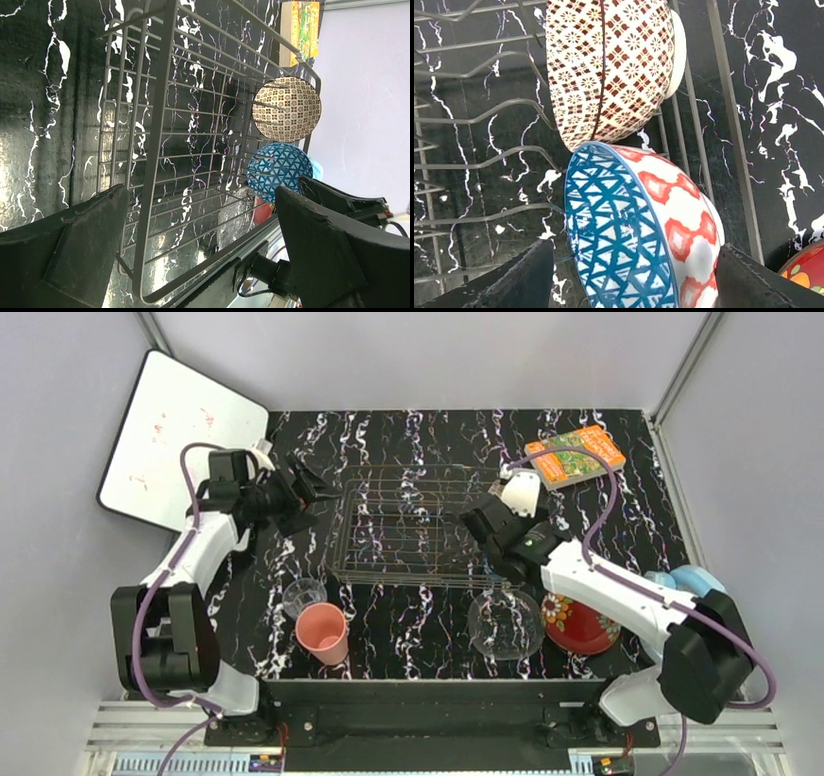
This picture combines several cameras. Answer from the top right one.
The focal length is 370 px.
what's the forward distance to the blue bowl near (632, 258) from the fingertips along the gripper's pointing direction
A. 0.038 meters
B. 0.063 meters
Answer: A
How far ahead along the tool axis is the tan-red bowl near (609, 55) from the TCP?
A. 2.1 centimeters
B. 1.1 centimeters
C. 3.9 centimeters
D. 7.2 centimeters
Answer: D
